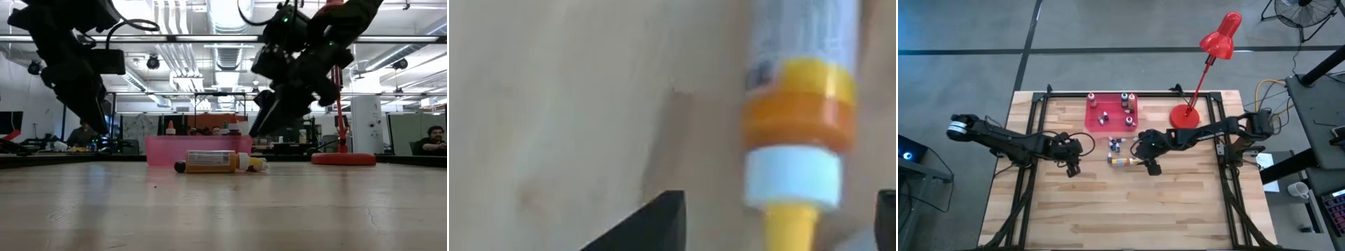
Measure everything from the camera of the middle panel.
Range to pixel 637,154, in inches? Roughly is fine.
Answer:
around 7 inches
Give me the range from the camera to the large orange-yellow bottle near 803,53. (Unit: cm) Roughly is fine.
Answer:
around 15 centimetres
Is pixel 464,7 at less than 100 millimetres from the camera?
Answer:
no
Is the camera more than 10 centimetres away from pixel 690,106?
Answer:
yes
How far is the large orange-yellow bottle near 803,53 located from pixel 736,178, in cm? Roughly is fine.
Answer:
around 5 centimetres
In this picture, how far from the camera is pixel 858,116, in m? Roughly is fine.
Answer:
around 0.18 metres
